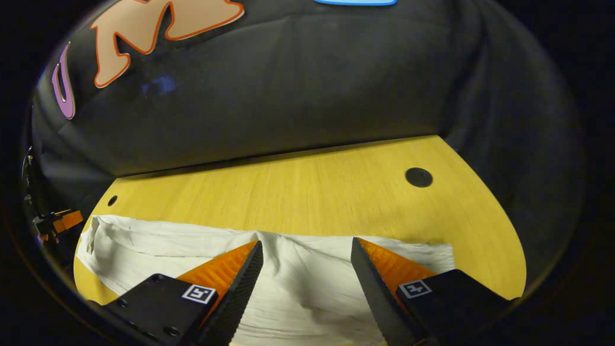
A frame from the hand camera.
The z-distance from the camera to the spot at (x=229, y=67) is 24.1 cm.
Relative to the camera, the spot at (x=368, y=225) sits at a depth of 25.5 cm.
The spot at (x=223, y=80) appears at a camera distance of 25.6 cm.
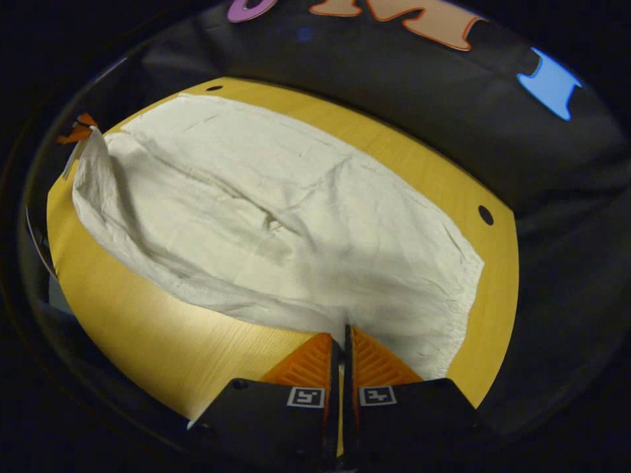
The z-distance from the camera to the spot at (x=290, y=276) is 22.1 cm.
Relative to the camera, the spot at (x=232, y=192) sits at a depth of 24.8 cm.
The spot at (x=399, y=162) appears at a camera distance of 35.6 cm.
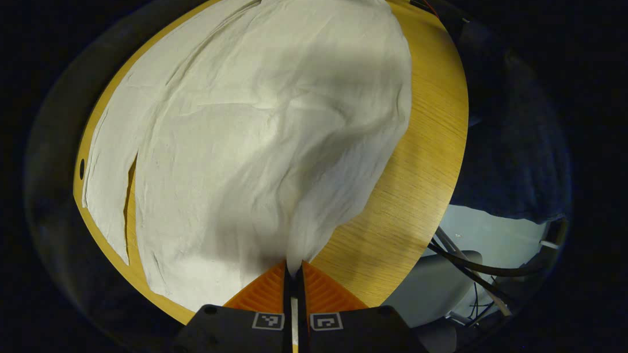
The z-distance from the camera to the spot at (x=278, y=58) is 12.8 cm.
Relative to the camera, the spot at (x=392, y=158) sits at a depth of 13.0 cm.
The spot at (x=368, y=161) appears at a camera distance of 12.6 cm.
